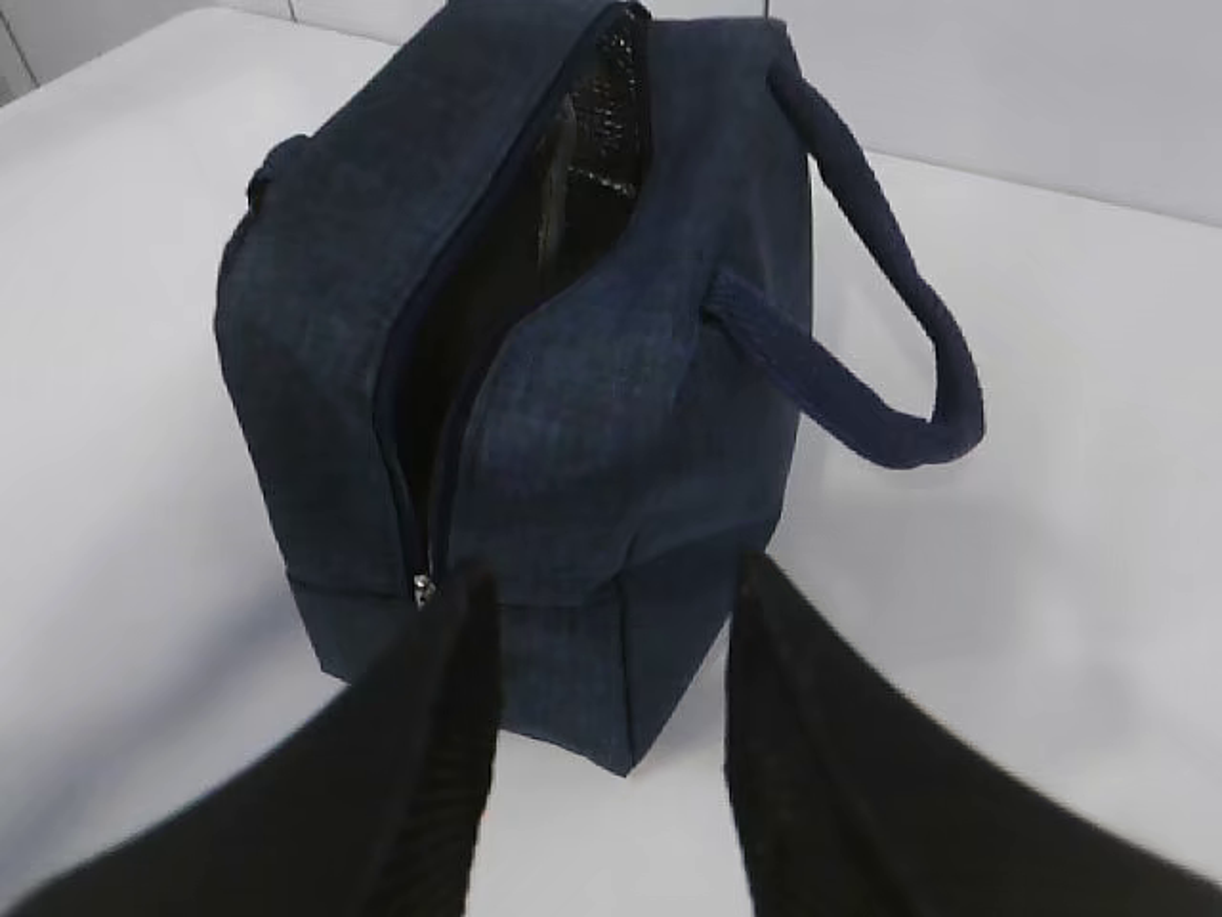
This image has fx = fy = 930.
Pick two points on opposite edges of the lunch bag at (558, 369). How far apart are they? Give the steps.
Physical size ≈ 22.5 cm
Edges: (292, 592), (846, 129)
Size in the image = sqrt((846 - 292)^2 + (592 - 129)^2) = 722 px
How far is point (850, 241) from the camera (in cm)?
51.1
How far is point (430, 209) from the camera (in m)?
0.237
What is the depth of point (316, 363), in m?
0.217
